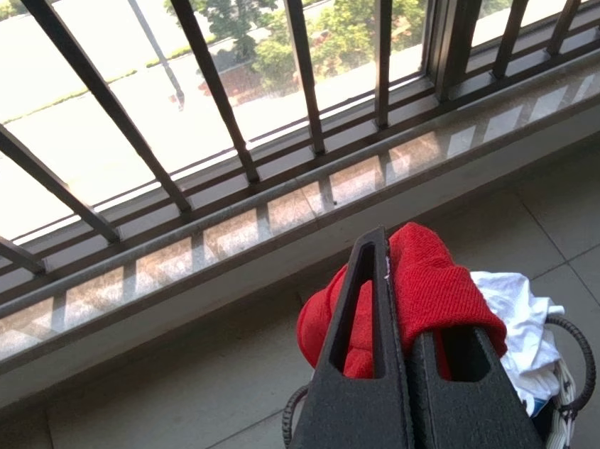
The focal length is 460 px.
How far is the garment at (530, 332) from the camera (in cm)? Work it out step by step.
Physical span ≈ 18.8 cm
Opposite edges: (510, 273), (553, 396)
Span in pixels = √((553 − 510)² + (396 − 273)²) = 130 px
Depth = focal length × physical span / span in pixels = 460 × 18.8 / 130 = 66.5 cm
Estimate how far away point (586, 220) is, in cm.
115.7
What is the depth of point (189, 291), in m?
0.911
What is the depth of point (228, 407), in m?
1.035
